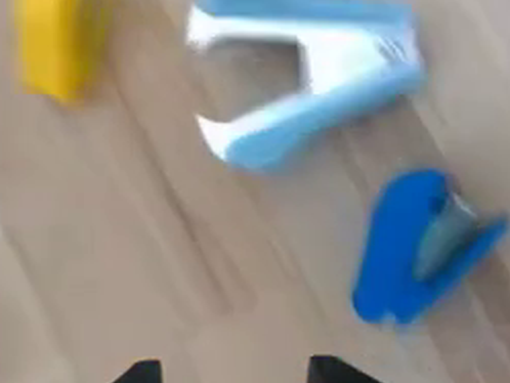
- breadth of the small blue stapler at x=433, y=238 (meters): 0.024
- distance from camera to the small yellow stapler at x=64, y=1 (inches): 7.6
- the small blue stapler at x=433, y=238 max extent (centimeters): 3.6
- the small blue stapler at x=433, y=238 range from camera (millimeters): 156
